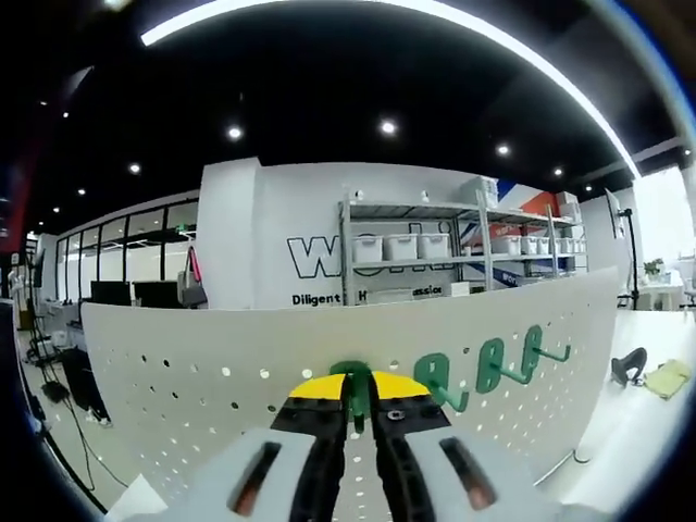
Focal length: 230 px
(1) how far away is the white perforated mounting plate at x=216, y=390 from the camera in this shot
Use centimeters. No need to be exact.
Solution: 11
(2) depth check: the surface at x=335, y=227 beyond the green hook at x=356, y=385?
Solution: Yes.
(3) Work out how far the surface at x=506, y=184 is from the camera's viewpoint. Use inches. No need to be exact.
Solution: 121
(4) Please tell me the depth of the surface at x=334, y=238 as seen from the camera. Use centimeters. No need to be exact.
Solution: 258
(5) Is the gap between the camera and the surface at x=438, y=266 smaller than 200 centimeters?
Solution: No.
